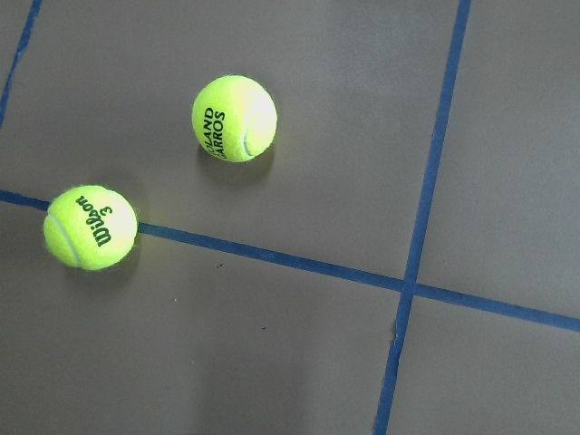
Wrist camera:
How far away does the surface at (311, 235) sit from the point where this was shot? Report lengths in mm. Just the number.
358
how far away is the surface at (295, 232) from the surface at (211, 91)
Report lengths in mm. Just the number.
133
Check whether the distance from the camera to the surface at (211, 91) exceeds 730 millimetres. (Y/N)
N
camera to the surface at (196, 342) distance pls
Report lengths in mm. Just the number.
355
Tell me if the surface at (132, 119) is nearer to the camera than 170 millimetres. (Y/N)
N
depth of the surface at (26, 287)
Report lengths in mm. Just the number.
374
